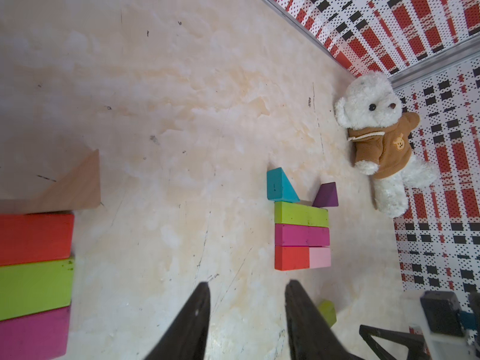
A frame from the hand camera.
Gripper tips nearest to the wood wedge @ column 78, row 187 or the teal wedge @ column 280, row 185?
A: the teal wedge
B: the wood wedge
B
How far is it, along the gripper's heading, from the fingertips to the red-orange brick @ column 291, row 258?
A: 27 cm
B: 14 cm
B
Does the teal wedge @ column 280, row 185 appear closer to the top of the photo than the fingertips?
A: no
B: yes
B
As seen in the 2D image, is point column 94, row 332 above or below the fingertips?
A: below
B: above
A
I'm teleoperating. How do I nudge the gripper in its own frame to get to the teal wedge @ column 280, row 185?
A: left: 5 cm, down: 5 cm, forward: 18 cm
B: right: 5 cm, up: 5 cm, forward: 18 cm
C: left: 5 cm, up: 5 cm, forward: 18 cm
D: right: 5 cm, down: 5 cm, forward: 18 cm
D
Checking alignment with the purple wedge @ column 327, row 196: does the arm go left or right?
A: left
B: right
B
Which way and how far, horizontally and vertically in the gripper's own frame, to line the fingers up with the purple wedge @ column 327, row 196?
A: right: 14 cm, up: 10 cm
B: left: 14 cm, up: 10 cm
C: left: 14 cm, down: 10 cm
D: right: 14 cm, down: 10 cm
D
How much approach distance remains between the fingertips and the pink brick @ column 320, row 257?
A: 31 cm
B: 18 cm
B
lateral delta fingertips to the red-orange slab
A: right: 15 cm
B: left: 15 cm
B
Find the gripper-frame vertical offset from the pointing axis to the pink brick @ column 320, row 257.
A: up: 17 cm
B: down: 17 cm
B
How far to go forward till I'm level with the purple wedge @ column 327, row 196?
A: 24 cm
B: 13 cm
A
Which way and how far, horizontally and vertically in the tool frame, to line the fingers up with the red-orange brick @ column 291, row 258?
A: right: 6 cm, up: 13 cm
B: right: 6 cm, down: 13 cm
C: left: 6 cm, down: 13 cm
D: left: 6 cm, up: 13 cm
B
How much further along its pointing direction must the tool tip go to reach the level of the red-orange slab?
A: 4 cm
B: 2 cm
A
